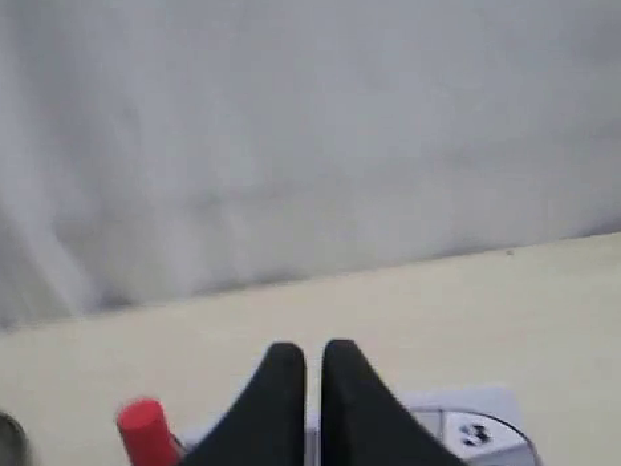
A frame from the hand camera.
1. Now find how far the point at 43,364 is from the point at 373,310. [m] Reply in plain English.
The straight-line distance between the point at 373,310 and the point at 43,364 is 0.351 m.
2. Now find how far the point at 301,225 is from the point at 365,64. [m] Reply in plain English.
The distance separating the point at 365,64 and the point at 301,225 is roughly 0.186 m.
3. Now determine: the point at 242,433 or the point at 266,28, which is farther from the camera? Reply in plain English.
Out of the point at 242,433 and the point at 266,28, the one further from the camera is the point at 266,28.
